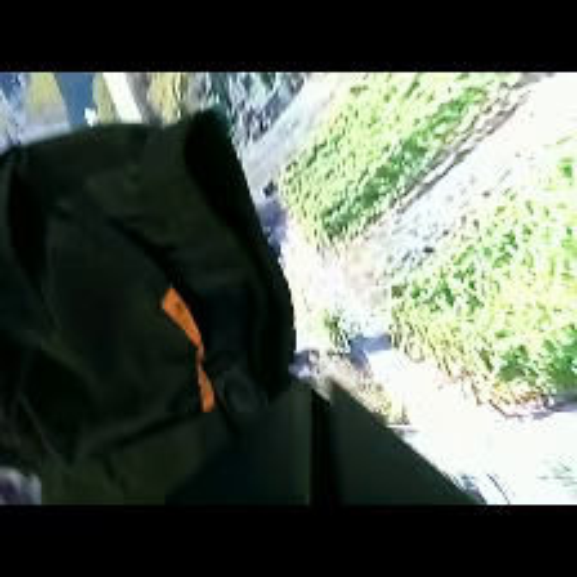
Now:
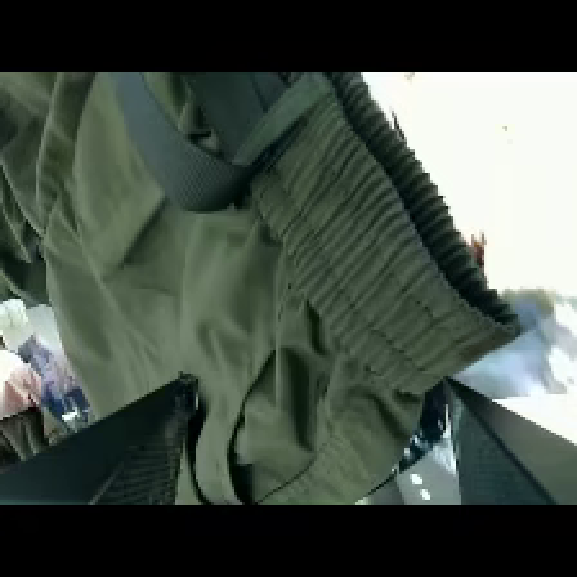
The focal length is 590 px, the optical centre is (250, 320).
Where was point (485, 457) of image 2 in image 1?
on the gripper
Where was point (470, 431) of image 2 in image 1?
on the gripper
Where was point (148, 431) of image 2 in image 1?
on the gripper
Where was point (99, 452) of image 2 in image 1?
on the gripper
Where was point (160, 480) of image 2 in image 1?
on the gripper
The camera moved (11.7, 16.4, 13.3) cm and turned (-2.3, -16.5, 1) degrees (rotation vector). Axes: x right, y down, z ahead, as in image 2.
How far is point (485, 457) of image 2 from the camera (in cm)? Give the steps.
Same point in image 1: it moves with the camera, so can't triangulate
Depth by eye ≈ 13.5 cm
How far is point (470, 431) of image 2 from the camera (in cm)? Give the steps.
Same point in image 1: it moves with the camera, so can't triangulate
Depth by eye ≈ 14.3 cm
